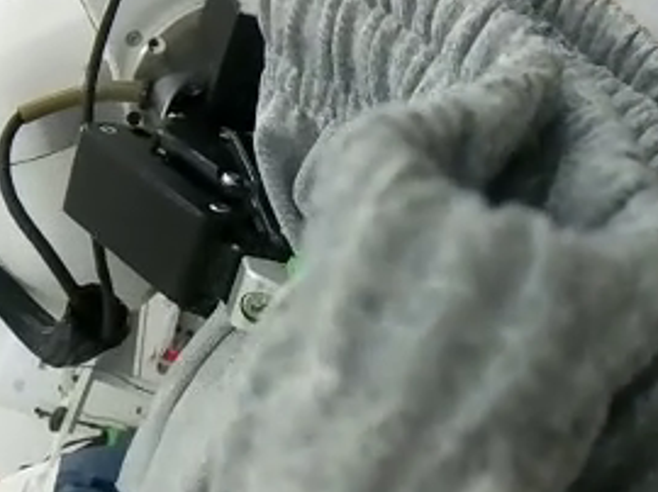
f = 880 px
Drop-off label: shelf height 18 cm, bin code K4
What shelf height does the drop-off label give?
18 cm
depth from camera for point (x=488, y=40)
11.3 cm.
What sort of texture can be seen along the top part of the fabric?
It is gathered into puckered, ribbed folds.
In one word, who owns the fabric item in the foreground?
Unknown
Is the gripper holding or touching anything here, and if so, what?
No gripper is clearly visible
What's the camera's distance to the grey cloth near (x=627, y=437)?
8.2 cm.
